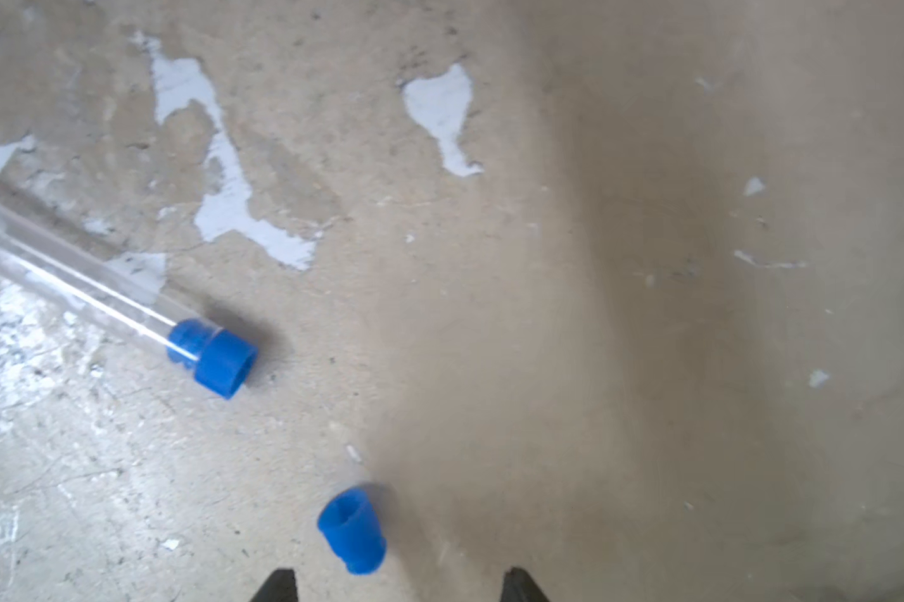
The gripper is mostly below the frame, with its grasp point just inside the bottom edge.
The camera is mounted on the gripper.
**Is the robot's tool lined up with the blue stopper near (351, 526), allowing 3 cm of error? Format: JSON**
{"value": true}

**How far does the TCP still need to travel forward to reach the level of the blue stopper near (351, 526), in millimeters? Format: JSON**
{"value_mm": 27}

